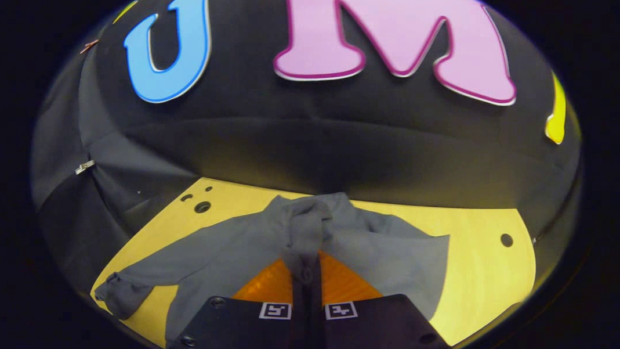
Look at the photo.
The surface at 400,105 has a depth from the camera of 23.7 cm.
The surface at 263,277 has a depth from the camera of 9.8 cm.
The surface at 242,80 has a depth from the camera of 25.1 cm.
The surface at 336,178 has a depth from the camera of 41.1 cm.
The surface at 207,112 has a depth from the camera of 31.5 cm.
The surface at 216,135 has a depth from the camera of 37.1 cm.
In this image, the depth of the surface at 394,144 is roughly 29.6 cm.
